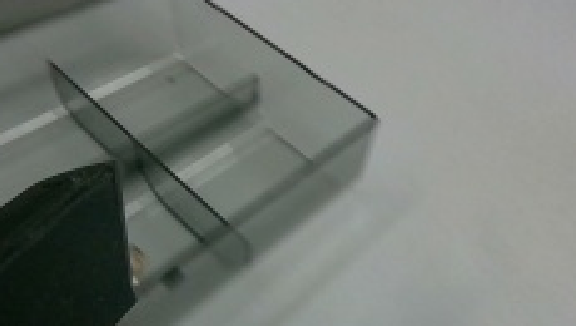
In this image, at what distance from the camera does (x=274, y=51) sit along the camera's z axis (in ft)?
0.716

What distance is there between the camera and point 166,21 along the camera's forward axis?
26.3 centimetres

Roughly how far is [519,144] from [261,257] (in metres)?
0.142

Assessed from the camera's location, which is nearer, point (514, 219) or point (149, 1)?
point (514, 219)

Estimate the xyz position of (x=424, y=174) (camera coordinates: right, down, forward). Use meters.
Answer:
(0.062, 0.005, 0.240)

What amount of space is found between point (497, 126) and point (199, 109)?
0.146 metres

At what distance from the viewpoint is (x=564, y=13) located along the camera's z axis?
0.342 metres

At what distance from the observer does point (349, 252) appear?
210 mm

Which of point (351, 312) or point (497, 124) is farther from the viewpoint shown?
point (497, 124)

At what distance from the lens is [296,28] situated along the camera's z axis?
302 millimetres

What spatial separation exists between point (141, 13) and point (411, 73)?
13.7 centimetres

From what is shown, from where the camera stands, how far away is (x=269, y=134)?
247 mm

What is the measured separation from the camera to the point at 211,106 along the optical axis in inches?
9.99

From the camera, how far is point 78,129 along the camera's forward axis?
0.786ft

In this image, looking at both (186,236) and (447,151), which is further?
(447,151)

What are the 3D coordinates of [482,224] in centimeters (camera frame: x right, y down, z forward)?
(8.3, 2.6, 22.4)

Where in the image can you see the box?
(126, 149)

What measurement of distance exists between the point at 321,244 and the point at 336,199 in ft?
0.078
